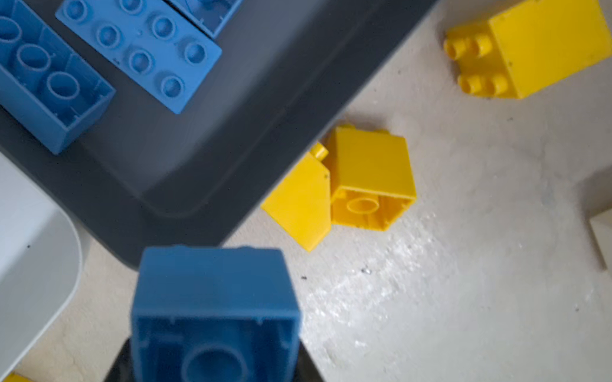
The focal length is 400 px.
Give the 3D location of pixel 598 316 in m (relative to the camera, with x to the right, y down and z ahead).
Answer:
(0.133, 0.052, 0.240)

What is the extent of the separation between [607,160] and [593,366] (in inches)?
3.74

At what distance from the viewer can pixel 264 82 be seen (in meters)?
0.18

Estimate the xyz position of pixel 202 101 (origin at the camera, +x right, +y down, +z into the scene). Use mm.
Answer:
(-48, -39, 174)

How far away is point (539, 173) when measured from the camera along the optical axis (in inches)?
8.56

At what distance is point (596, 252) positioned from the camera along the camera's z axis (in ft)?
0.76

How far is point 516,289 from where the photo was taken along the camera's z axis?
22.9 centimetres

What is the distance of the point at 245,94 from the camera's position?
0.581 feet

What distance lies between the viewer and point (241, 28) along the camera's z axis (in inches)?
6.69

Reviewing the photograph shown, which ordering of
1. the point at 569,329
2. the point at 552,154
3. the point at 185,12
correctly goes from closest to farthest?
1. the point at 185,12
2. the point at 552,154
3. the point at 569,329

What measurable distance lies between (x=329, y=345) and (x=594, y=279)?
12.9cm

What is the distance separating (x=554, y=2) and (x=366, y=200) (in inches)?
3.87

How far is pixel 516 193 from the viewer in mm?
217

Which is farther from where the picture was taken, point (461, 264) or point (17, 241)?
point (461, 264)

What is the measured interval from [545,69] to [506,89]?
1.4 cm

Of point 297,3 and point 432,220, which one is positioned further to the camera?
point 432,220

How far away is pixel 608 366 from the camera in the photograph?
247 mm
